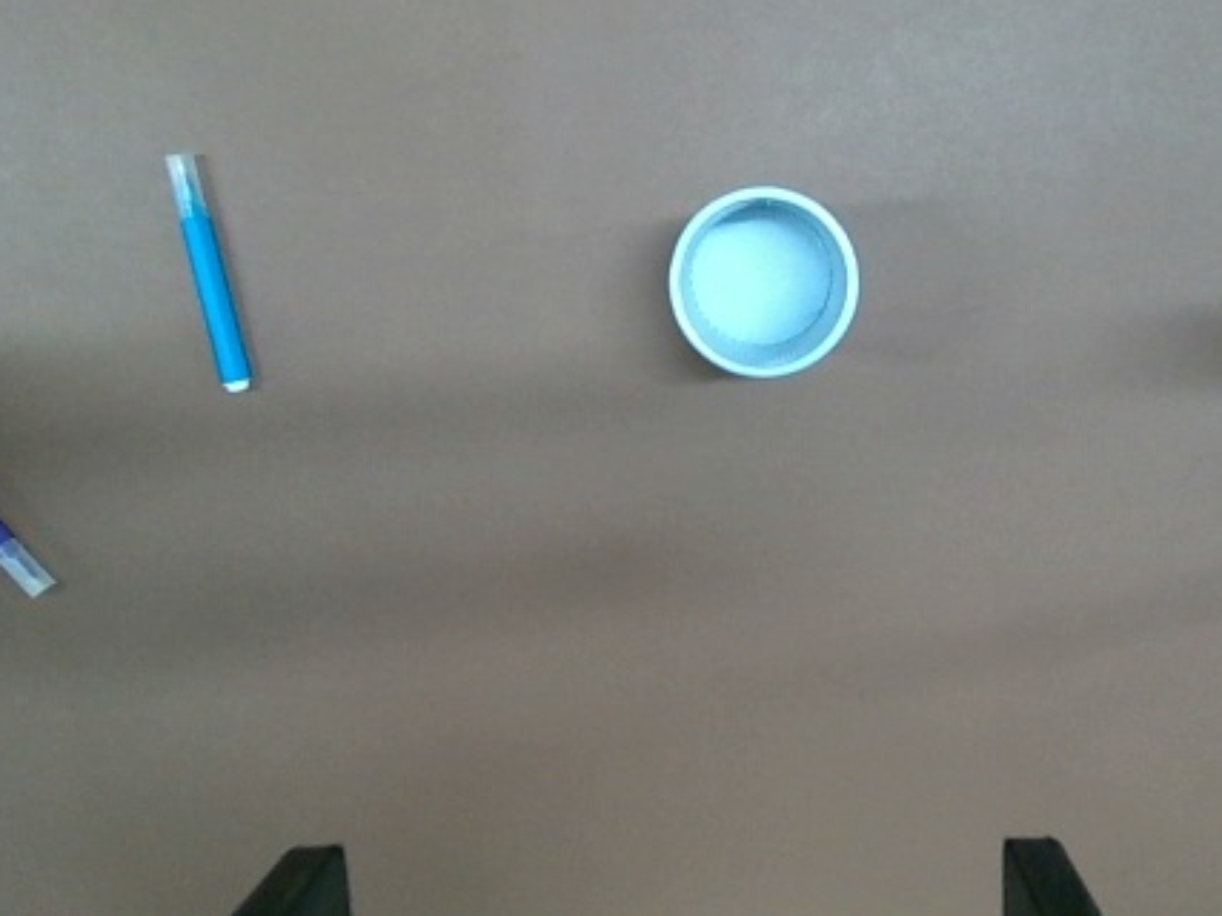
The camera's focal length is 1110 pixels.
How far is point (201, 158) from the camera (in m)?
0.61
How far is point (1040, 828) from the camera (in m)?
0.70
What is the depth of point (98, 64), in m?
0.60
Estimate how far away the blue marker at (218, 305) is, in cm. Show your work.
Actual size ≈ 13.1 cm
Endpoints: (181, 156), (239, 389)
Size in pixels = √((239 - 181)² + (389 - 156)²) = 240 px
Depth = focal length × actual size / size in pixels = 1110 × 13.1 / 240 = 60.6 cm
